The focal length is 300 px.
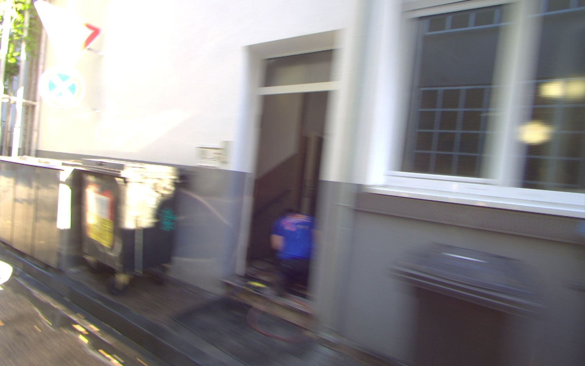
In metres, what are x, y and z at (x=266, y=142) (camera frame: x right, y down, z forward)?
(-0.47, -0.81, 5.14)

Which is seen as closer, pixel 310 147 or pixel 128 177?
pixel 128 177

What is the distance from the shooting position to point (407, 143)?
2.67 m

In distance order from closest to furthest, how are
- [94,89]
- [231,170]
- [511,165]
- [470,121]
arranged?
[511,165], [470,121], [231,170], [94,89]

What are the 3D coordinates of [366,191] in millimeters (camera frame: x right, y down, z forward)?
(618, 5, 2549)

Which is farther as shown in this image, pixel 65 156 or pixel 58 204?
pixel 65 156

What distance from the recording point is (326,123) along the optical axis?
5975mm

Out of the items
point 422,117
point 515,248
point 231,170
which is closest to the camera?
point 515,248

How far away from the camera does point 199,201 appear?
3597 mm

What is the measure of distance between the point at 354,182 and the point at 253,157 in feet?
4.71

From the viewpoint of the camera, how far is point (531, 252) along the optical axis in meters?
1.98

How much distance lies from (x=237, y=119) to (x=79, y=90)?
9.54 feet

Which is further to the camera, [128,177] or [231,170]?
[231,170]

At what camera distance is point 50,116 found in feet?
19.1

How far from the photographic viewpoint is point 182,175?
11.4 ft

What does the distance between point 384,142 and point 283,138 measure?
8.41 ft

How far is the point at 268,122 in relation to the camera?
16.8 ft

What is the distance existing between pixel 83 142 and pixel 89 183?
226cm

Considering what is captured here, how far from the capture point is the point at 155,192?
10.5 feet

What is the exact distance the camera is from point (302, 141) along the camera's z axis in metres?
4.87

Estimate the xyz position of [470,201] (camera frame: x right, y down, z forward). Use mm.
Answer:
(1262, 70, 2147)

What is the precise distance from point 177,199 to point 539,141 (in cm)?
345

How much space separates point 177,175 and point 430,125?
2.63 m
